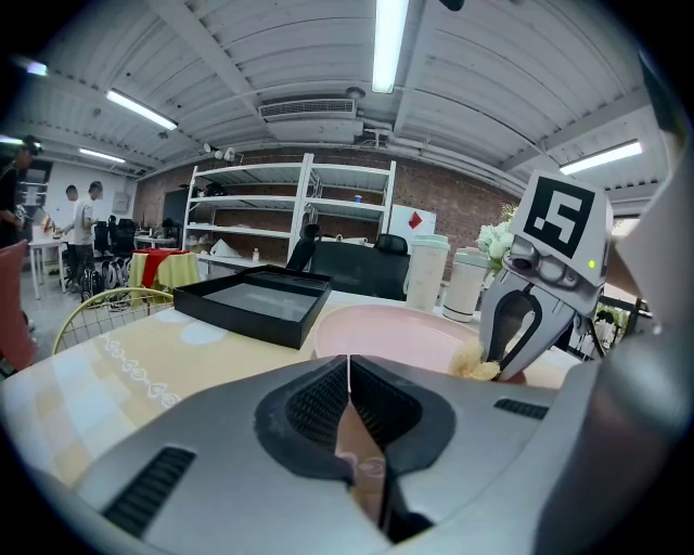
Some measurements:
the round pink plate located at (390, 331) or pixel (398, 239) in front: the round pink plate located at (390, 331)
pixel (467, 257) or pixel (320, 337) in front: pixel (320, 337)
pixel (437, 204) or pixel (342, 202) in front: pixel (342, 202)
